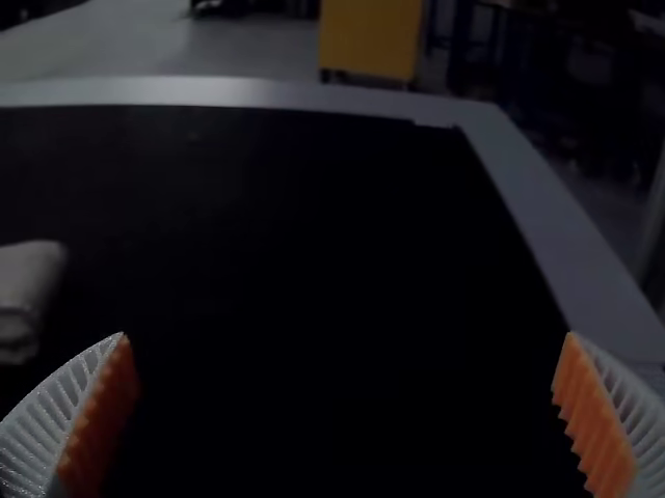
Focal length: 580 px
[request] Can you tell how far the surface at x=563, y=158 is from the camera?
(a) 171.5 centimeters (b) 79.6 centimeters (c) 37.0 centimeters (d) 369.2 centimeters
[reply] d
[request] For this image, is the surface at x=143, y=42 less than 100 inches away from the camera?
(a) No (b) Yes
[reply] a
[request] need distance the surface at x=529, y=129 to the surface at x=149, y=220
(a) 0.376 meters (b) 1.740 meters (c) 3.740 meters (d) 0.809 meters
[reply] c
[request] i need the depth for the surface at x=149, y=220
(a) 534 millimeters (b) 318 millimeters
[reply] a
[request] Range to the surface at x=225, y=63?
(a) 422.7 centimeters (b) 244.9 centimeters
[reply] a
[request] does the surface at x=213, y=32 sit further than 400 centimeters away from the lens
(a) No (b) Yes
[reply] b
